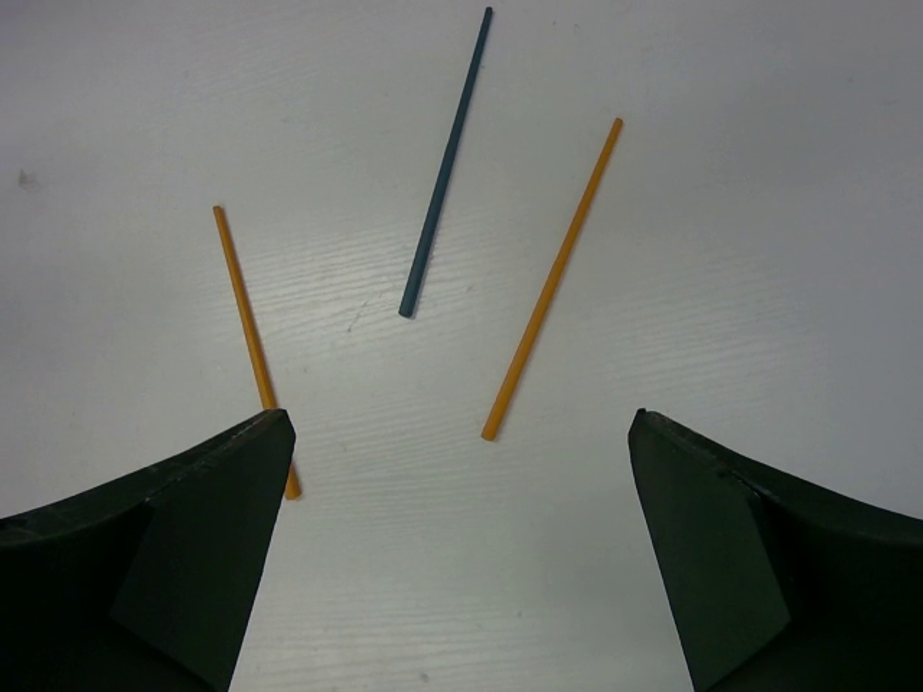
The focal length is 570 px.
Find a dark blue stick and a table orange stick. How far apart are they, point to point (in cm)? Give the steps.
Dark blue stick: pixel (444, 162), depth: about 32.3 cm
Table orange stick: pixel (555, 276), depth: about 30.2 cm
Gap in the image plane: about 9.0 cm
Depth gap = 32.3 - 30.2 = 2.1 cm
Straight-line distance = sqrt(gap in the image plane^2 + depth gap^2) = sqrt(9.0^2 + 2.1^2) = 9.2 cm
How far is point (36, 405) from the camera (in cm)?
37.5
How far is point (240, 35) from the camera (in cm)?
36.5
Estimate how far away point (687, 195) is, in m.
0.294
